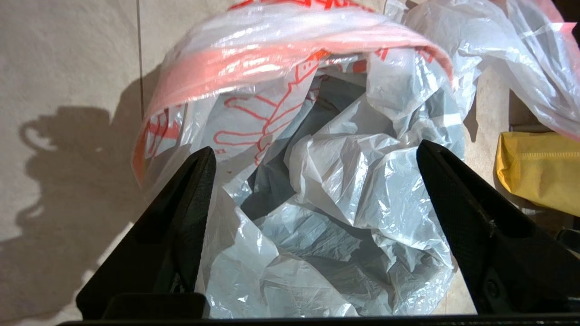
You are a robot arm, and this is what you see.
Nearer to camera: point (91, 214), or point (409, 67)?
Point (409, 67) is closer.
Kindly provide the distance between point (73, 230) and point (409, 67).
That's roughly 16.7 inches.
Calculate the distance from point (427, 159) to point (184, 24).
My estimate is 15.6 inches.
